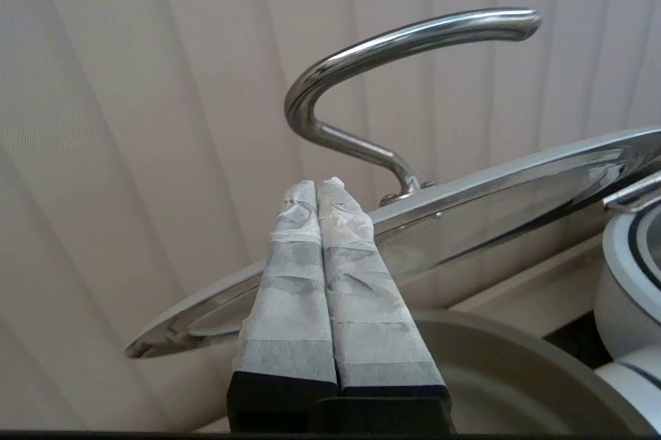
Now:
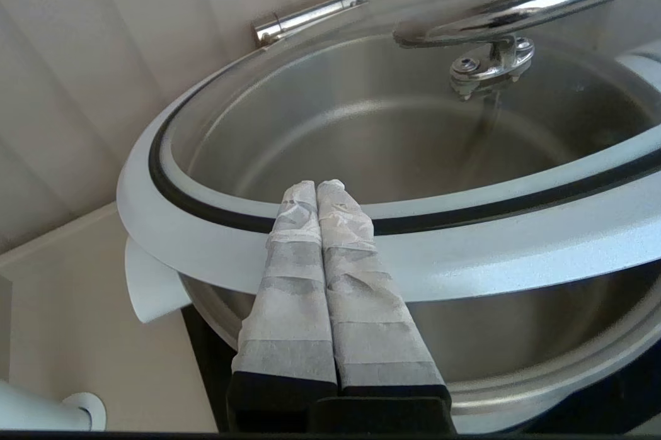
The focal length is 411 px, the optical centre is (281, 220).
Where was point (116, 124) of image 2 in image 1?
[165, 371]
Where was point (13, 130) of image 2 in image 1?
[74, 383]
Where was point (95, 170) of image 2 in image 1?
[138, 408]
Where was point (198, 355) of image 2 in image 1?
out of view
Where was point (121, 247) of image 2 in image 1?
out of view
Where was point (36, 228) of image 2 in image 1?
out of view
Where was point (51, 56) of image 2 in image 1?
[121, 327]
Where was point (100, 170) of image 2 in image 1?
[143, 408]
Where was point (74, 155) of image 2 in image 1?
[122, 398]
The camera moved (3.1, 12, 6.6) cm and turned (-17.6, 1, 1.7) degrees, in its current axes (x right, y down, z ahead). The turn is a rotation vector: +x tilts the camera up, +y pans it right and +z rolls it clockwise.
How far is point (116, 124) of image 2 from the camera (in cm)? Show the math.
Match in image 1: (165, 371)
Lens distortion: small
Without the rotation = (165, 371) rotated by (17.6, -1, -1.7) degrees = (167, 242)
Parallax in y = 242 − 124 = 118 px
Pixels from centre = 242 − 220 = 22 px
Depth = (focal length × move down − pixels from centre × move ahead) / parallax = (411 × 12 − 22 × 6.6) / 118 = (4932 − 145.2) / 118 = 4786.8 / 118 = 40.6 cm
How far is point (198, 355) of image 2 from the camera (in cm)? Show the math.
Match in image 1: out of view, so can't triangulate
Depth by eye ≈ 34.1 cm
